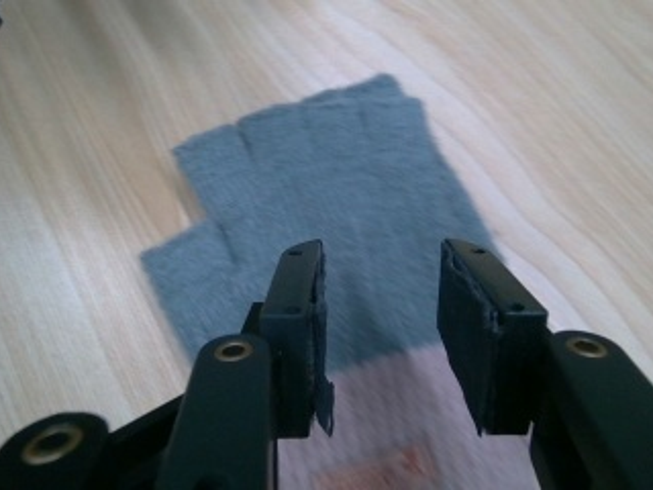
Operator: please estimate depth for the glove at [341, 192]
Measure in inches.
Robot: 6.5
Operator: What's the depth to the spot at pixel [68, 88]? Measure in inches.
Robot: 7.4
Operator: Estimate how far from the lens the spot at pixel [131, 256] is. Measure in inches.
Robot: 6.5
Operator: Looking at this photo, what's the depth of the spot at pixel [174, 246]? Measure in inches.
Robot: 6.2
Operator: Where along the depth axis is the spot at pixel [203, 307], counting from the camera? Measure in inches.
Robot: 5.8
